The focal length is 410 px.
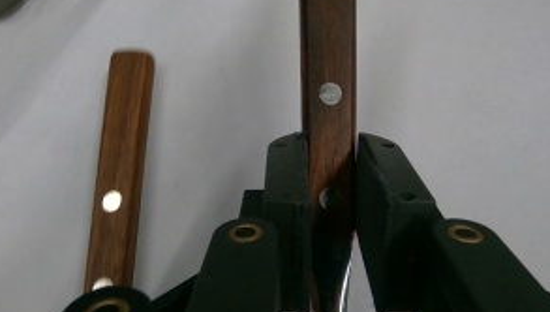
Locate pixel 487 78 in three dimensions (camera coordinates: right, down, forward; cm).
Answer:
(9.2, -3.4, 17.1)

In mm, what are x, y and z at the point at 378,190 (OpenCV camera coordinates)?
(20, 7, 80)

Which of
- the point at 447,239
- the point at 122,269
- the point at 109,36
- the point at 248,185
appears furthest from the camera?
the point at 109,36

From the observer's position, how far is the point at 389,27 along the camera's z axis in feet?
0.59

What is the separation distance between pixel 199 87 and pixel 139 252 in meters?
0.07

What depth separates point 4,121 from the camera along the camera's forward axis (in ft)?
0.52

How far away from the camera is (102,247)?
0.13 metres

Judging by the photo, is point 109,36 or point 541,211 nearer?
point 541,211

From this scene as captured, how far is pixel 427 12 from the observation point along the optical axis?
0.18 metres

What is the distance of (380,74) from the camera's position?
17.0cm

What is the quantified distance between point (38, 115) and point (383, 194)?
5.53 inches

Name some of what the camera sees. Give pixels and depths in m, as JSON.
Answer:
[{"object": "fork", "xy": [327, 59], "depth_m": 0.092}]

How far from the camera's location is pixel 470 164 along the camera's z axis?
154 mm

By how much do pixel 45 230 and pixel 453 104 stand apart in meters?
0.16

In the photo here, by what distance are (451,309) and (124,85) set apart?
0.437ft

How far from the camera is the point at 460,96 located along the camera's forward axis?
0.547 feet

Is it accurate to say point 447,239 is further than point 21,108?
No

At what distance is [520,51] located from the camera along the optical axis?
177 millimetres
